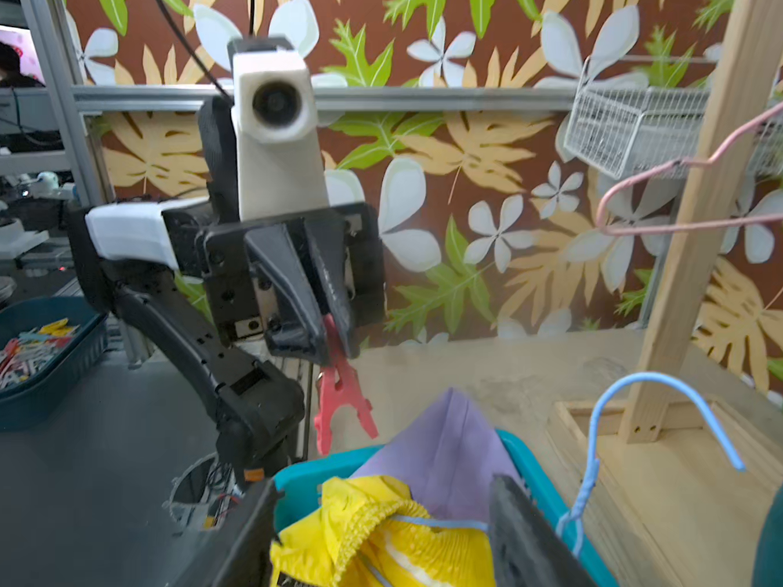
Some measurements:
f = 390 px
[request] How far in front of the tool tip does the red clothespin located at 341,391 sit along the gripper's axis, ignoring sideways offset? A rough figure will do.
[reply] 7 cm.
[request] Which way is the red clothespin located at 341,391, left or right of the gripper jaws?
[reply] Left, as far as I can tell.
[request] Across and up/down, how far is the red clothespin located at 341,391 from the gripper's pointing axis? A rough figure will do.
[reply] You'd move 2 cm to the left and 3 cm down.
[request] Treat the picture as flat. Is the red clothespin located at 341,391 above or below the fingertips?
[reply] In the picture, the red clothespin located at 341,391 is above the fingertips.
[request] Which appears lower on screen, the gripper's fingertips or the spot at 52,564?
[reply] The spot at 52,564 is lower in the photo.
